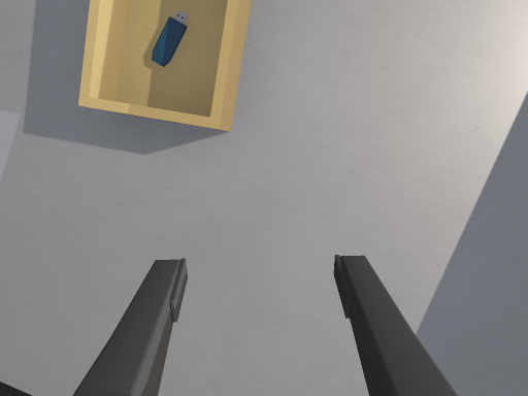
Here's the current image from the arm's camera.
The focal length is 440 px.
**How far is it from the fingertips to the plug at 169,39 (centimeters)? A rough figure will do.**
24

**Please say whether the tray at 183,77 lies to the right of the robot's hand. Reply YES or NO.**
NO.

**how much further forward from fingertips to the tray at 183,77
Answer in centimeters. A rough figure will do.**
23

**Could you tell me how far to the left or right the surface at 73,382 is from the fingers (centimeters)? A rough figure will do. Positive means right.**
-15

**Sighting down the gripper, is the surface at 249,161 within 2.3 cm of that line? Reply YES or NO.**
NO.

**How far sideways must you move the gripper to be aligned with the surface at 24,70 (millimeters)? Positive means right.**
-178

